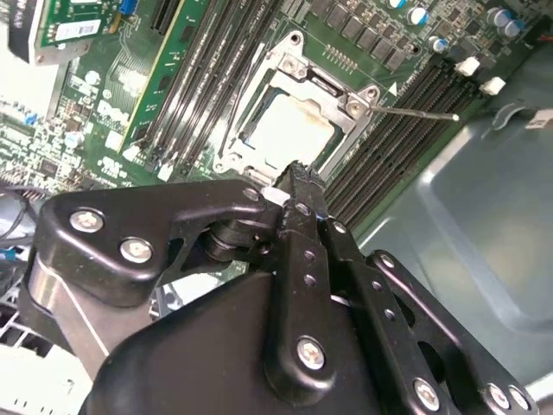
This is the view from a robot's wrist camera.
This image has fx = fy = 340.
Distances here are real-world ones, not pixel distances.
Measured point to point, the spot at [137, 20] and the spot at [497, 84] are 202 mm apart.
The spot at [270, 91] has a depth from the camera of 205 mm.
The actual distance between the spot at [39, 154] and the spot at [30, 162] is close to 11 mm.
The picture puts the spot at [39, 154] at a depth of 235 mm.
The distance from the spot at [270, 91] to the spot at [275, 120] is 17 mm.
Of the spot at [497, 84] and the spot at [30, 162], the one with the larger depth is the spot at [30, 162].
